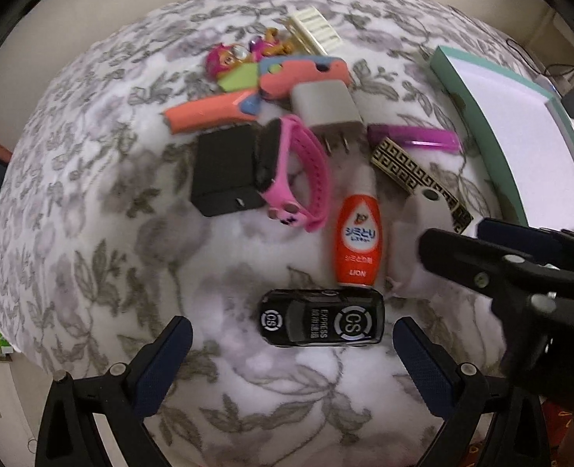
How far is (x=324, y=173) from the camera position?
0.484ft

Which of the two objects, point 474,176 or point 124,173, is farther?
point 124,173

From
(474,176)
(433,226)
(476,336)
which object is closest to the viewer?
(433,226)

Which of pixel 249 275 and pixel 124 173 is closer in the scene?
pixel 249 275

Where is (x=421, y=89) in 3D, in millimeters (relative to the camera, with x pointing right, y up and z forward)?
(126, 141, 172)

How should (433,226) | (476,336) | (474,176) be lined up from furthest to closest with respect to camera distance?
(474,176), (476,336), (433,226)

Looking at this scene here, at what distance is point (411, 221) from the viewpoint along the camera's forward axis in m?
0.113

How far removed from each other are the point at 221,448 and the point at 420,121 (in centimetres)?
29.9

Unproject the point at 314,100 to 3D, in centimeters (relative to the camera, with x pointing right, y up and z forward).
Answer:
(1.8, 9.0, 14.2)

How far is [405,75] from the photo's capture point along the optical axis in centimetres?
17.6

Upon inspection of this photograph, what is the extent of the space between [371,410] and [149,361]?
135 millimetres

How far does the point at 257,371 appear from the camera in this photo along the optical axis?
13.0 cm

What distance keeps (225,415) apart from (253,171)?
15.8 centimetres

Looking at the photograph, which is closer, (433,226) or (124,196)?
(433,226)

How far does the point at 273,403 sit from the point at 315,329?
66 millimetres

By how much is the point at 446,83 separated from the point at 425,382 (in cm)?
25.4

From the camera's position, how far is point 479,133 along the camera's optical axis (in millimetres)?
144

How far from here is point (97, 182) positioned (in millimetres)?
175

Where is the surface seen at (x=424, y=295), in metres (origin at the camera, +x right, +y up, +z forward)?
(0.076, -0.033, 0.113)

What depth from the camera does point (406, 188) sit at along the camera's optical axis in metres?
0.139

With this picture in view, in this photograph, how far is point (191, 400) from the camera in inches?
4.98

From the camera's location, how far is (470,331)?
0.122m

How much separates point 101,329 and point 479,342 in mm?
301
